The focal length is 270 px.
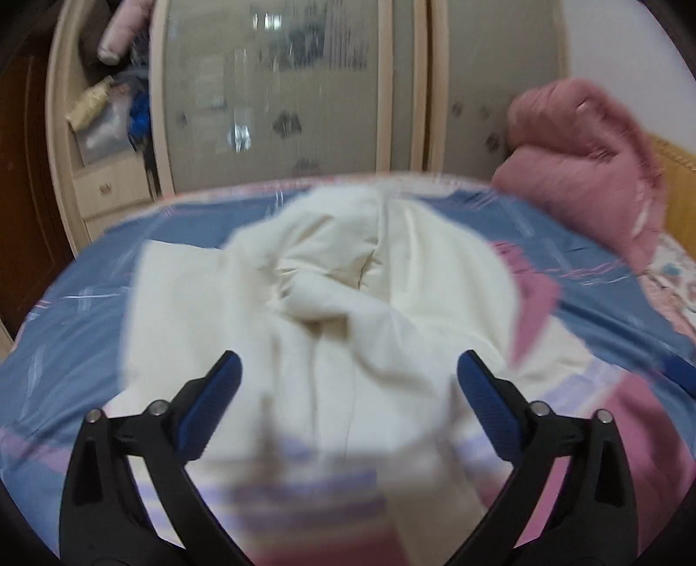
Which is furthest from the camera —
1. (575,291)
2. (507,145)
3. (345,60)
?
(507,145)

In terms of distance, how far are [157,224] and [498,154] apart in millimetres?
1254

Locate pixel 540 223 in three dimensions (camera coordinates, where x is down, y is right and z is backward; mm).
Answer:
(-136, 479, -535)

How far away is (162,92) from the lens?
0.55 m

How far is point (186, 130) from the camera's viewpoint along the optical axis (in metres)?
0.66

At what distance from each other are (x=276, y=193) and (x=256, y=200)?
0.07 metres

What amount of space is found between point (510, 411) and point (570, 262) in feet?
1.74

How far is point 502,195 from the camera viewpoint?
63.4 cm

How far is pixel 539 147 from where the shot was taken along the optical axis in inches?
25.13

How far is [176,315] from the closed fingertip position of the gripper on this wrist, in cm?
13.1

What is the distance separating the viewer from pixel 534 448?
48 millimetres

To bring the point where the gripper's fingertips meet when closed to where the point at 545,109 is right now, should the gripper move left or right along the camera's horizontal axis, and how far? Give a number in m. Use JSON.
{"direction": "right", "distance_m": 0.575}

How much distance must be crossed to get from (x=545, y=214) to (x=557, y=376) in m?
0.57

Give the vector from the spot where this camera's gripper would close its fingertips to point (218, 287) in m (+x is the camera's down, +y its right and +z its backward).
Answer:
(-0.028, -0.088, -0.035)

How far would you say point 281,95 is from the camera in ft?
2.26

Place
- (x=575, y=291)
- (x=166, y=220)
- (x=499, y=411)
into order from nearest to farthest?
(x=499, y=411) < (x=575, y=291) < (x=166, y=220)

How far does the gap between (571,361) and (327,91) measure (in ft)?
2.98

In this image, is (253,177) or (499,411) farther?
(253,177)

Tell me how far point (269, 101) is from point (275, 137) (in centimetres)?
12.8

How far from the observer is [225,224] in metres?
0.49

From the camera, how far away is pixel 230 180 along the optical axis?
804mm

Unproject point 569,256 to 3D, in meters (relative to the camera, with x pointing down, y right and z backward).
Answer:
(-0.044, 0.465, -0.424)

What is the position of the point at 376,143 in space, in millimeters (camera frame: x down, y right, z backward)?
(-466, 96, -844)

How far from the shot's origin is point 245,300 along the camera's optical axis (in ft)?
0.52

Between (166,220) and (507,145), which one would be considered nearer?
(166,220)

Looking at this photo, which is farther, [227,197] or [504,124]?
[504,124]

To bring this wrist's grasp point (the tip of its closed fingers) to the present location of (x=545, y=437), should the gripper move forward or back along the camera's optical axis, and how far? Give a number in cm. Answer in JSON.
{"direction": "back", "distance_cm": 8.0}
